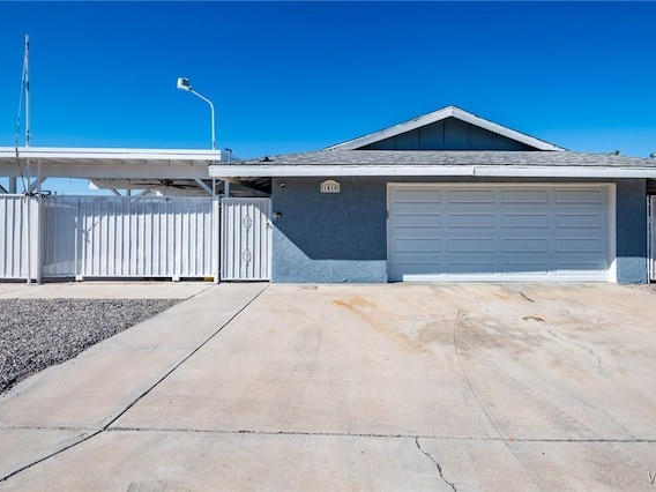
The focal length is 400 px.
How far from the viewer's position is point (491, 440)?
9.33ft

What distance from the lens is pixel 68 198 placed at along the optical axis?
983cm

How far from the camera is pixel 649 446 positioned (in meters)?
2.74

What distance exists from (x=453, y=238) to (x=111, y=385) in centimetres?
757

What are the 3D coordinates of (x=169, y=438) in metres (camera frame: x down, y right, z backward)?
(1.37, -1.13, -2.92)

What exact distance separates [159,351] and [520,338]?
4.49 m

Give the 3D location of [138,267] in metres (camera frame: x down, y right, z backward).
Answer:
(0.51, -4.56, -9.89)

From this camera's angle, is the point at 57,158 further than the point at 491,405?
Yes

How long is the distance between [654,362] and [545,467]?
2.84 m

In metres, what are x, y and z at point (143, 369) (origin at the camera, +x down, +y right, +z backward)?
(1.28, -1.90, -4.26)

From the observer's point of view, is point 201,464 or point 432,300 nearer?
point 201,464

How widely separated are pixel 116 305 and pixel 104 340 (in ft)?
7.20

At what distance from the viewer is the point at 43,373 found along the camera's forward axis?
164 inches

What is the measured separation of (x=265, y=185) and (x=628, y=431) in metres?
10.5

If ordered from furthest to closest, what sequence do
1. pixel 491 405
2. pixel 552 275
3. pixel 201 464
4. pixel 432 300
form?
1. pixel 552 275
2. pixel 432 300
3. pixel 491 405
4. pixel 201 464

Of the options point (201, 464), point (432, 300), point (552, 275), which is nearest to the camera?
point (201, 464)

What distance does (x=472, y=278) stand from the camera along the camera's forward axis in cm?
937

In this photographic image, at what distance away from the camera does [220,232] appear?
9674 mm

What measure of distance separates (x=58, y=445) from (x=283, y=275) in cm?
663

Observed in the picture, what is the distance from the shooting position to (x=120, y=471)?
253 centimetres

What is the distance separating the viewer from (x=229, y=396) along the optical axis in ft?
11.8

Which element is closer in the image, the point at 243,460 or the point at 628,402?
the point at 243,460

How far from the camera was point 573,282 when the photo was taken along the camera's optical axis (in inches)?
364
